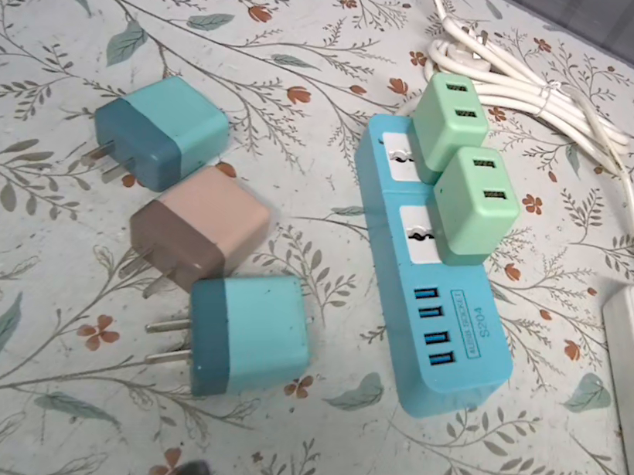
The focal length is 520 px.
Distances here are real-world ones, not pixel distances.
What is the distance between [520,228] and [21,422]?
261 mm

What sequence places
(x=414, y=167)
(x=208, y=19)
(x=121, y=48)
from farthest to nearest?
(x=208, y=19) → (x=121, y=48) → (x=414, y=167)

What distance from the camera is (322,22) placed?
1.292ft

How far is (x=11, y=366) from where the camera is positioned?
9.71 inches

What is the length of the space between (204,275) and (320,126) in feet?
0.423

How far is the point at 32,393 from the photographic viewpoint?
0.796ft

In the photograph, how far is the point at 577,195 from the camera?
1.155ft

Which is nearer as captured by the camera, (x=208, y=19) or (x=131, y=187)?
(x=131, y=187)

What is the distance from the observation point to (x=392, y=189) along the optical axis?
0.285 m

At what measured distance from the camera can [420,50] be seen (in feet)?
1.319

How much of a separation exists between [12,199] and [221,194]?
8.8cm

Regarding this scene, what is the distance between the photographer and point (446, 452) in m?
0.248

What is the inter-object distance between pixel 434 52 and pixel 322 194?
149 millimetres

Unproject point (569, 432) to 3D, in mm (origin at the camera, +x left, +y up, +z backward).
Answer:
(-133, -98, -261)

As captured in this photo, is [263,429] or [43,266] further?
[43,266]

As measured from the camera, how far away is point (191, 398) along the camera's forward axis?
0.248 meters

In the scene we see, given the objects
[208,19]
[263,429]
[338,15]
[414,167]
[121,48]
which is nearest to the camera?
[263,429]

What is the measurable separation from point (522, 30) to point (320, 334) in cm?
34.6

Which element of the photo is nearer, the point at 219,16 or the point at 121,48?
the point at 121,48

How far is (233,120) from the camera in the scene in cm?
33.0

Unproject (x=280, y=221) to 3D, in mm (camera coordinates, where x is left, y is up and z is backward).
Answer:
(16, 9, -300)

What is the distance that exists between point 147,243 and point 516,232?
0.209 meters

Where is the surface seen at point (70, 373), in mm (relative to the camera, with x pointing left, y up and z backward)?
(90, -48, -248)
